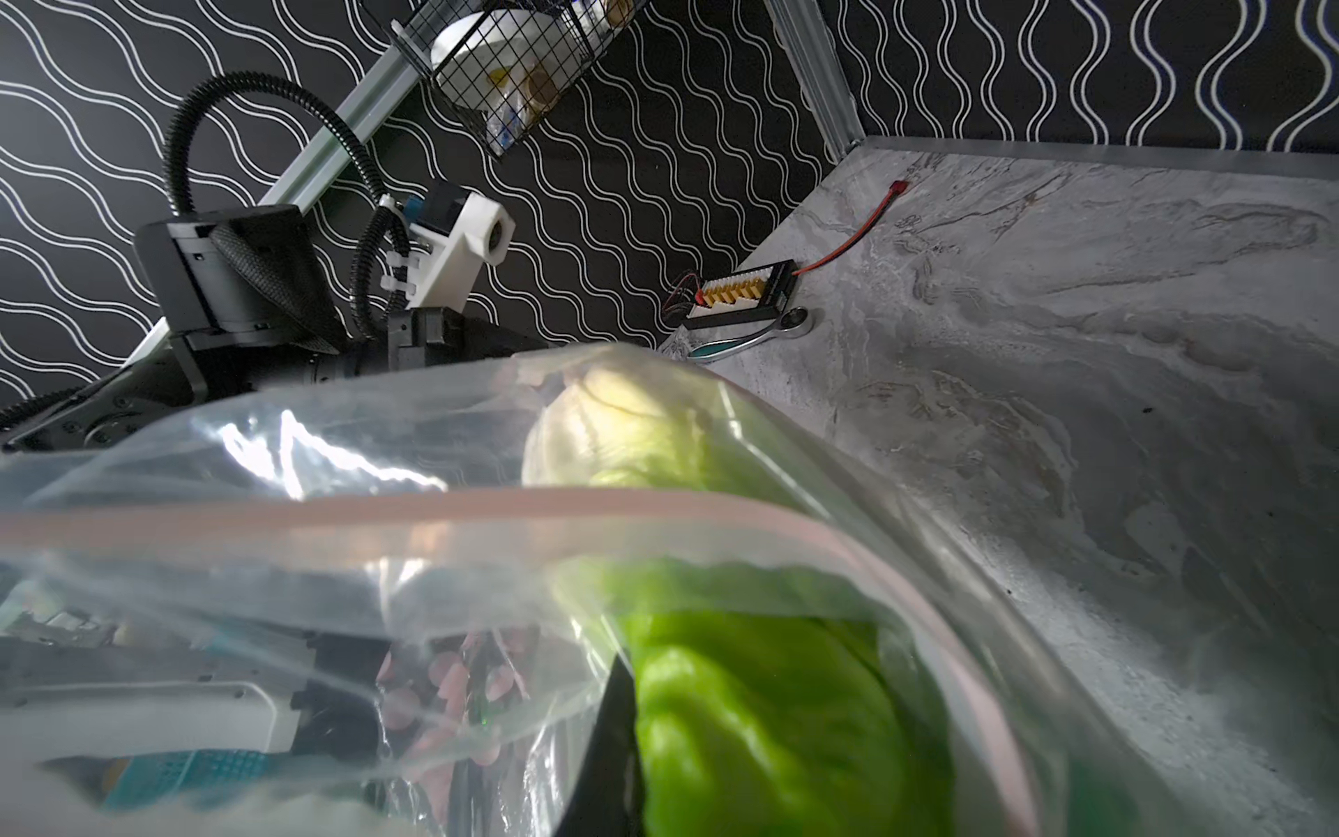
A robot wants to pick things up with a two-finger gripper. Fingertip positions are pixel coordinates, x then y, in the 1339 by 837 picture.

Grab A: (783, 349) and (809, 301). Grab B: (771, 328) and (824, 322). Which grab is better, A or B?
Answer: A

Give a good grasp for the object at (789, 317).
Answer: [[784, 346], [800, 305]]

